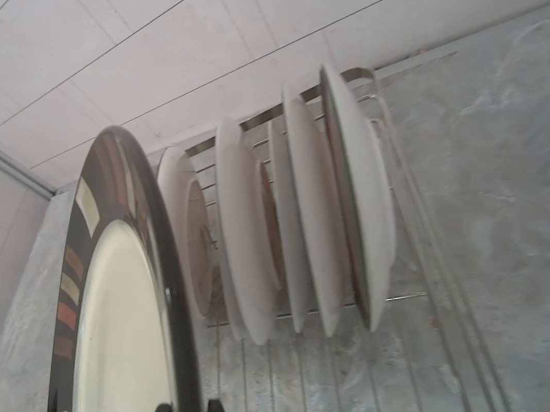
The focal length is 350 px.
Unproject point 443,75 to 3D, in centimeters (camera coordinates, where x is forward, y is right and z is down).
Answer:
(47.7, 18.2, -13.9)

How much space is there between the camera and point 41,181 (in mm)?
784

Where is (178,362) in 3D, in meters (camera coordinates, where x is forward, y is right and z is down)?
(0.070, -0.021, 0.032)

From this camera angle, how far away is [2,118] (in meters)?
0.613

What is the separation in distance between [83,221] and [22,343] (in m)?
0.590

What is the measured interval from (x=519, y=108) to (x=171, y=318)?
1.452 feet

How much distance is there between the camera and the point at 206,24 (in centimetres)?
48.4

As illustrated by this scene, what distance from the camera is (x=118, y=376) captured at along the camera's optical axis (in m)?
0.155

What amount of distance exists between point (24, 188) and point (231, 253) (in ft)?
2.626

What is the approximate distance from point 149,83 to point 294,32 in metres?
0.240

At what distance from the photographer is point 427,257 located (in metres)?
0.381

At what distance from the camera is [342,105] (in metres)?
0.240

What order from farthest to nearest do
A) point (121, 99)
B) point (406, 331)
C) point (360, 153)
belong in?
point (121, 99), point (406, 331), point (360, 153)

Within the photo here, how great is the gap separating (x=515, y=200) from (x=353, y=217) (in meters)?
0.224

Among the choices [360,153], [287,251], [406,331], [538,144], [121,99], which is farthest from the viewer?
[121,99]

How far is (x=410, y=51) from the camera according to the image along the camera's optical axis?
0.532m

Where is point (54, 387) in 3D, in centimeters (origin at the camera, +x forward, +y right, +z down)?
(19.2, -14.2, 11.1)

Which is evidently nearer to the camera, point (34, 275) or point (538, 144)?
point (538, 144)

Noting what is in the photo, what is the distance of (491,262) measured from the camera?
0.360m

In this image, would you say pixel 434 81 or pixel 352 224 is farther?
pixel 434 81

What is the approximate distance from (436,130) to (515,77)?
0.080 metres

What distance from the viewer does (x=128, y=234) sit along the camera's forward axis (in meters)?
0.137
